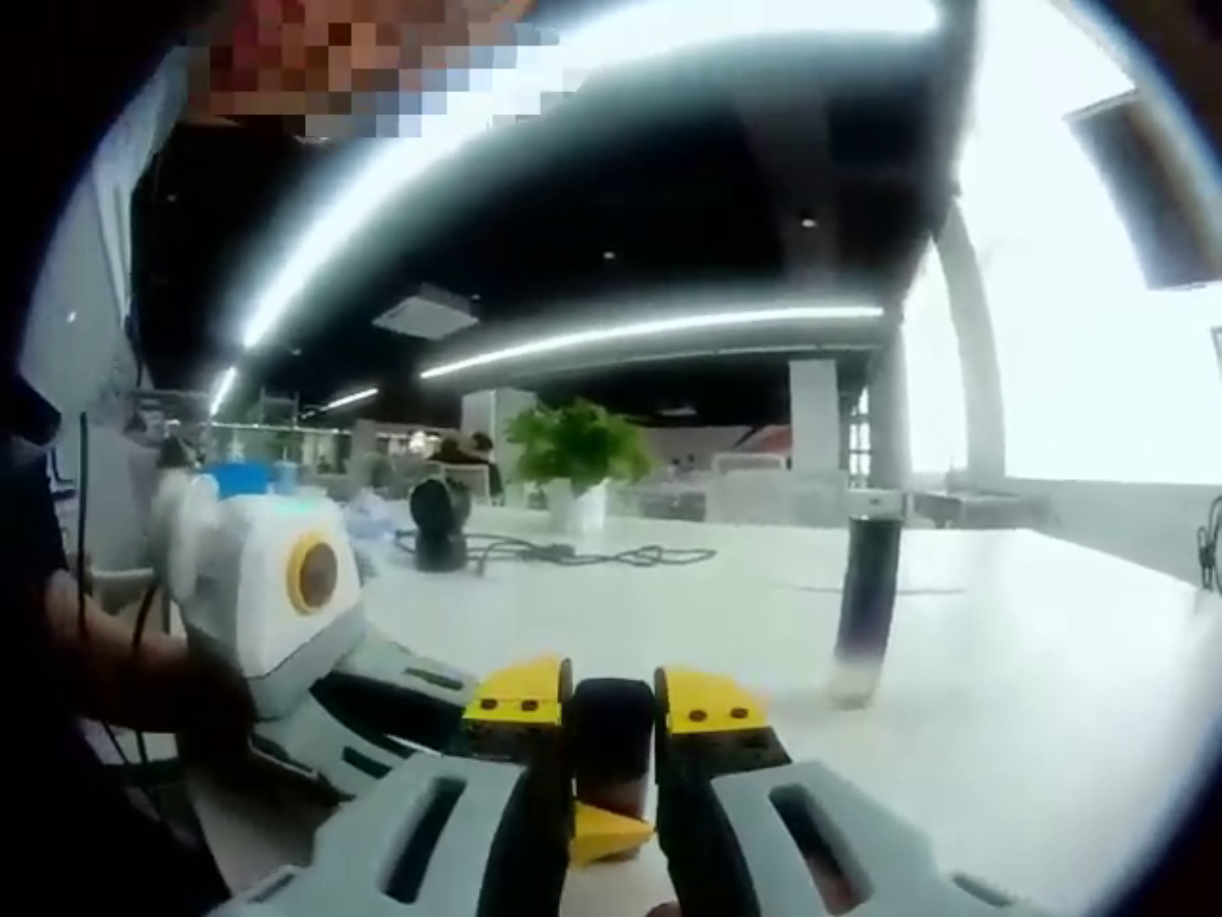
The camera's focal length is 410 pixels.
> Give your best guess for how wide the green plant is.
19.2 cm
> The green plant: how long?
28.2 cm
